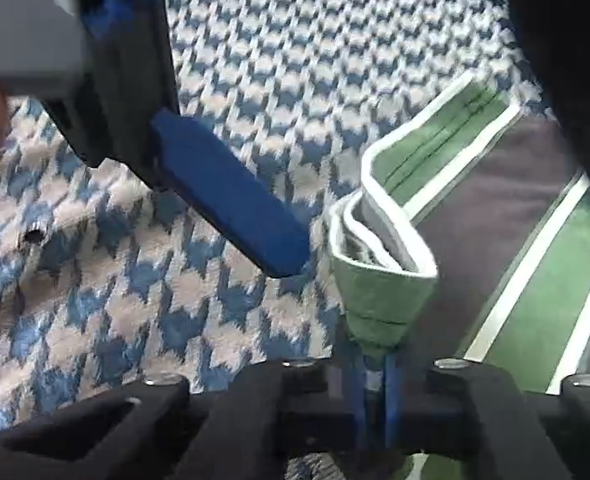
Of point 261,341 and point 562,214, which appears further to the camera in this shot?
point 562,214

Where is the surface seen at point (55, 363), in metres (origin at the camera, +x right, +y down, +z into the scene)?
(-0.070, 0.037, 0.171)

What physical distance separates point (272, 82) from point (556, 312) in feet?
0.57

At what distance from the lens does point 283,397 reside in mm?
92

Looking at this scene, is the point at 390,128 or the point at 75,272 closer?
the point at 75,272

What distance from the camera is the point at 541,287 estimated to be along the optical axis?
0.21m

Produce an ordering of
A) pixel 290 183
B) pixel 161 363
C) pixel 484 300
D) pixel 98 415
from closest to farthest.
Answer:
pixel 98 415, pixel 161 363, pixel 484 300, pixel 290 183

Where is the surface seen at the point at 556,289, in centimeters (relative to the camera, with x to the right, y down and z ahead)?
(9.1, 1.8, 20.7)

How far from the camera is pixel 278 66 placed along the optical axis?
0.31 meters

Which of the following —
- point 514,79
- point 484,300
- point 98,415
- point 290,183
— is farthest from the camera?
point 514,79

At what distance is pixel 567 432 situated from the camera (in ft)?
0.26

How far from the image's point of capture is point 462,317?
0.654 ft

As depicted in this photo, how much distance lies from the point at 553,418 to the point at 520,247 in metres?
0.15

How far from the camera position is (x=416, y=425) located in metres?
0.09

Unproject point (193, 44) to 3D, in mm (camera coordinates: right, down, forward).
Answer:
(-56, -103, 320)

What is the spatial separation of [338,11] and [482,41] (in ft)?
0.29

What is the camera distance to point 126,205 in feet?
0.71

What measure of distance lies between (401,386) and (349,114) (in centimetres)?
19.9

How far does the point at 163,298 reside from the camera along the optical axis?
19.4cm

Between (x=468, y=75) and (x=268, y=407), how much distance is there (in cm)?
27.0

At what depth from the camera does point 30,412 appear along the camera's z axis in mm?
159

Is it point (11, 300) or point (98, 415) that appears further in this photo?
point (11, 300)
